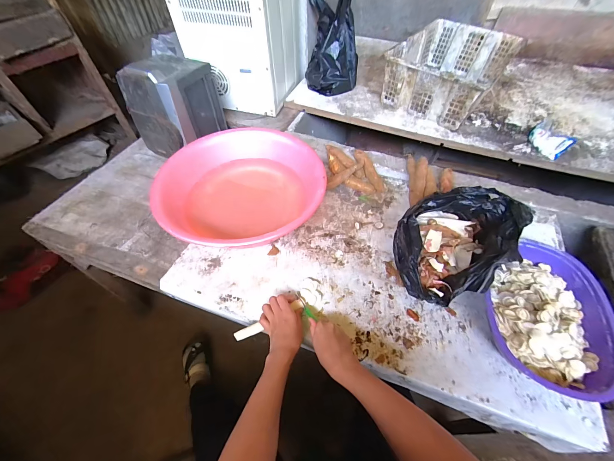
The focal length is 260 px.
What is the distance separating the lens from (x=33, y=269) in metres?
1.23

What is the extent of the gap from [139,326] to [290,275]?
0.93 meters

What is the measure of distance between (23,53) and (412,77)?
5.861 feet

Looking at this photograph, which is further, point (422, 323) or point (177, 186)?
point (177, 186)

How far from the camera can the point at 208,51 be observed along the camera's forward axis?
0.84 m

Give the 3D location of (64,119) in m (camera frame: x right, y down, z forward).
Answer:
(-1.481, -0.678, 1.586)

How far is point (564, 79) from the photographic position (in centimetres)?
107.9

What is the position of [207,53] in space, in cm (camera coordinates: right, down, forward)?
(-32.3, -57.5, 84.7)

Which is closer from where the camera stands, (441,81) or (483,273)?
(483,273)

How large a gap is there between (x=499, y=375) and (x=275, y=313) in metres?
0.43

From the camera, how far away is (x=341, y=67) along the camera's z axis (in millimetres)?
942

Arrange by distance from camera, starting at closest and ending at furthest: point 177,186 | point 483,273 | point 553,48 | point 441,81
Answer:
point 483,273 < point 177,186 < point 441,81 < point 553,48

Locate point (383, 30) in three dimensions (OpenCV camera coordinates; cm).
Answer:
(39.9, -104.3, 135.8)

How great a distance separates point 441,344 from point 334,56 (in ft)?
3.12

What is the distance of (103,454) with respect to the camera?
0.90m

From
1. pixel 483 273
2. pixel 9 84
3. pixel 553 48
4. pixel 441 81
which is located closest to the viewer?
pixel 483 273

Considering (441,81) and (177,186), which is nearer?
(177,186)

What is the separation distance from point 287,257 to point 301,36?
88.6 cm

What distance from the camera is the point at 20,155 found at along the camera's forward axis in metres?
1.44

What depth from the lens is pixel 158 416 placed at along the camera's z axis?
0.97 metres

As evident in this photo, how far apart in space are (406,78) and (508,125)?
40.3 centimetres

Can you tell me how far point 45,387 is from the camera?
0.95 meters

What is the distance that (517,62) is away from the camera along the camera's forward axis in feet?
3.85
